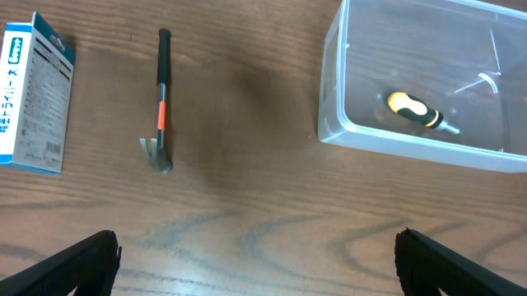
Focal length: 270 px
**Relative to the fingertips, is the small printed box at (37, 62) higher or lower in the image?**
higher

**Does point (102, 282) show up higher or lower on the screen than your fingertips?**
lower

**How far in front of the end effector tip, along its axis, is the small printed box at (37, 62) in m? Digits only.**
0.193

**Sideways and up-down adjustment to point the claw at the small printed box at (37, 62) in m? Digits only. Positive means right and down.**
-0.219, -0.034

